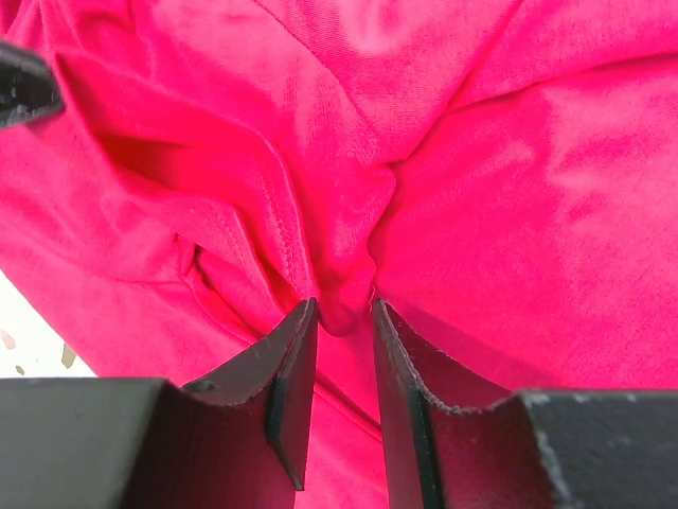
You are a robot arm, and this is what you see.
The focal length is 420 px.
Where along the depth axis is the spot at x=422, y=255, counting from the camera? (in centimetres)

I'd say 15.4 cm.

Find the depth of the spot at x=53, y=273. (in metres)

About 0.238 m from the camera.

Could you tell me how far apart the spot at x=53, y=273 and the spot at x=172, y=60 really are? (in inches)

Straight line: 5.8 in.

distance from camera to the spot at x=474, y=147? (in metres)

Its depth is about 0.142 m.

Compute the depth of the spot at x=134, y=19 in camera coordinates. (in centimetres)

Roughly 17.9 cm from the viewpoint.

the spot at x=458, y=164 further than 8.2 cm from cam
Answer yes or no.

Yes.

